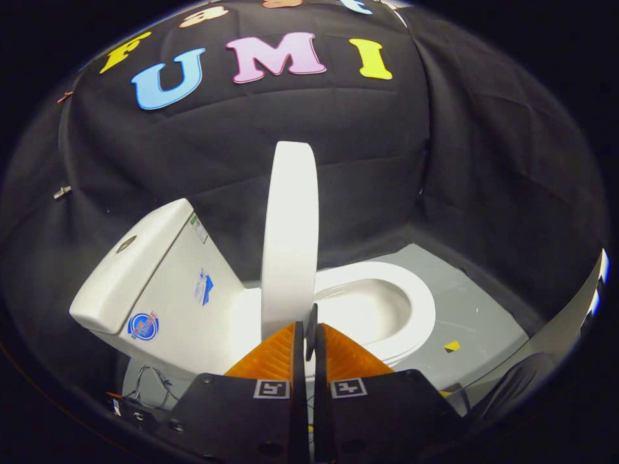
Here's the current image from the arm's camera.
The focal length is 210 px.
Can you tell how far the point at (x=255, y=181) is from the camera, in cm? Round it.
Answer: 80cm
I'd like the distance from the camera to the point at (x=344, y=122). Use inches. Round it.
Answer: 28in
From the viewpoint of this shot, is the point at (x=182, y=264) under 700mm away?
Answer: yes
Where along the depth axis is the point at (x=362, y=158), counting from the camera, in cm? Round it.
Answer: 82cm
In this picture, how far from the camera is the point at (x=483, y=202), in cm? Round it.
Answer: 68cm
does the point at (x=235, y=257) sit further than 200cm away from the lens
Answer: no
